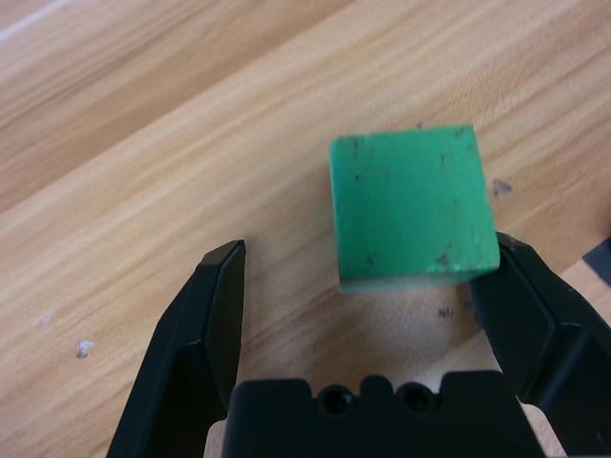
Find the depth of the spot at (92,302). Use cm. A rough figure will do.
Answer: I'd say 14 centimetres.
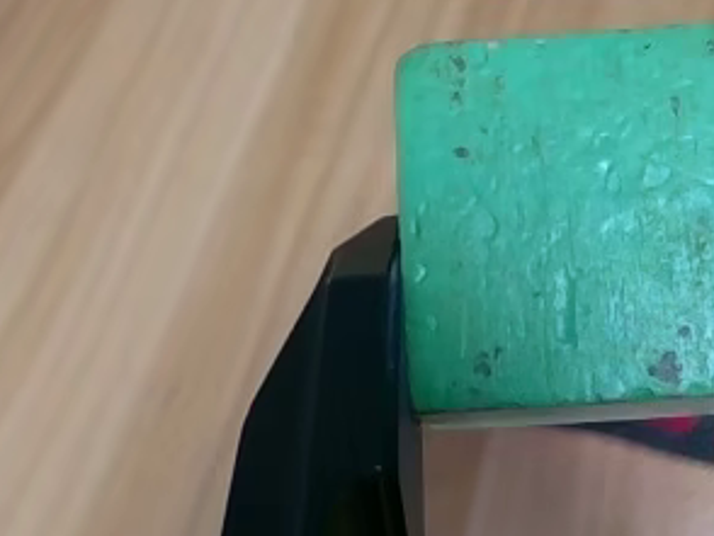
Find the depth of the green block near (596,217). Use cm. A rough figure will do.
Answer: I'd say 10 centimetres.
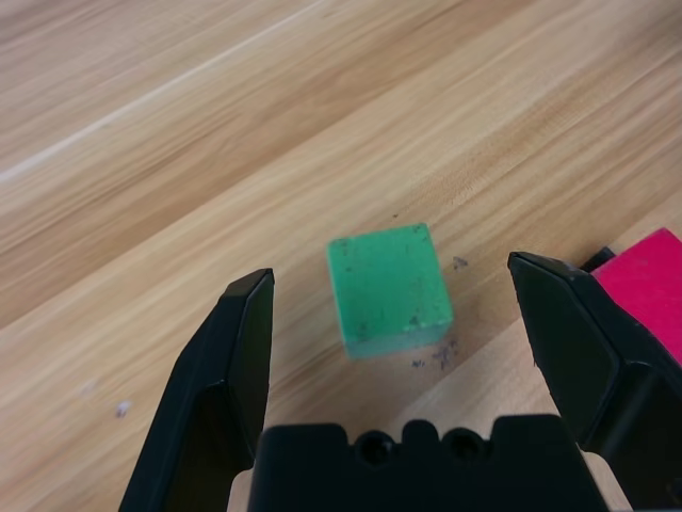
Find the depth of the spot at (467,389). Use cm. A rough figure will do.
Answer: I'd say 17 centimetres.
